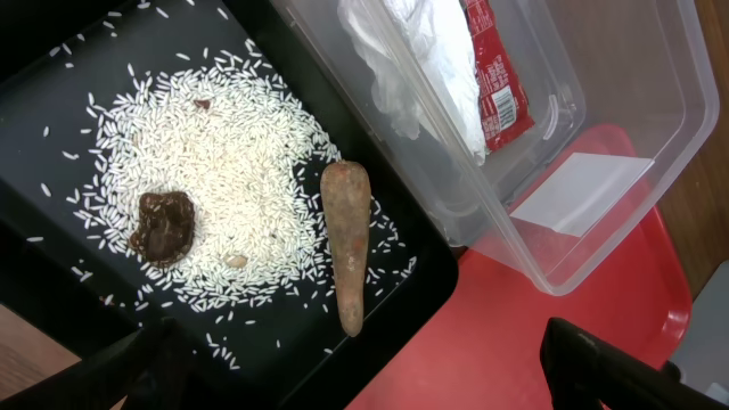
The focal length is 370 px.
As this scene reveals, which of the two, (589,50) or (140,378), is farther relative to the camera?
(589,50)

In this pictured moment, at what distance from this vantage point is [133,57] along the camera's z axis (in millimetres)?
203

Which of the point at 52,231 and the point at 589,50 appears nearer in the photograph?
the point at 52,231

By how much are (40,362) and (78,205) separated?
9.0 cm

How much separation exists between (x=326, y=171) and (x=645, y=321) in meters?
0.414

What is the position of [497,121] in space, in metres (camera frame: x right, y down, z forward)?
(0.101, -0.065, 0.284)

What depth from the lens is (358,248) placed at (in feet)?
0.791

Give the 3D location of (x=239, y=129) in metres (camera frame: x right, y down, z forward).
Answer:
(-0.077, -0.047, 0.226)

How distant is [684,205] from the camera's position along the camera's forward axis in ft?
1.381

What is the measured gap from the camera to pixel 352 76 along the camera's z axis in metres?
0.225

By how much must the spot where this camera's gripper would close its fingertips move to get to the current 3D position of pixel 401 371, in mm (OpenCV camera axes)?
(30, 100, 202)

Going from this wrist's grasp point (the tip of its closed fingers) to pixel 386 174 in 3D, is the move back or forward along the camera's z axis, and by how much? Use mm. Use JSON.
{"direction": "forward", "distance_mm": 142}

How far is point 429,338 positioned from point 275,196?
0.567 feet

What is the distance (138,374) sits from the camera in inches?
2.98

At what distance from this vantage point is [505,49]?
0.278 meters

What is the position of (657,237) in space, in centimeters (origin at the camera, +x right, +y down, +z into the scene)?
(30.9, 3.3, 38.7)

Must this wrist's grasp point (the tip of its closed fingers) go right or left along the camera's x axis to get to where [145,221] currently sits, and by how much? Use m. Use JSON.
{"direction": "left", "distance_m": 0.119}

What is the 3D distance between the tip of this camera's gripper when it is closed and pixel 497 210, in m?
0.118

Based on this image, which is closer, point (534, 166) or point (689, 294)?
point (534, 166)

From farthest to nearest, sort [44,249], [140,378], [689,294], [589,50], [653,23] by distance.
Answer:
[689,294], [589,50], [653,23], [44,249], [140,378]

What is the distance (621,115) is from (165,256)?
34.3cm

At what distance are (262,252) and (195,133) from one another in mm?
83

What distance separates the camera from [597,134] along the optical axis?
0.306m

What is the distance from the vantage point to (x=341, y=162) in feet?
0.771

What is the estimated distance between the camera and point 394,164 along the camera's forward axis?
0.263m

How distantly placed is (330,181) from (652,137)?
228 millimetres

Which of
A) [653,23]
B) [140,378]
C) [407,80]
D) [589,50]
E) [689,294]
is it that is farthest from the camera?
[689,294]
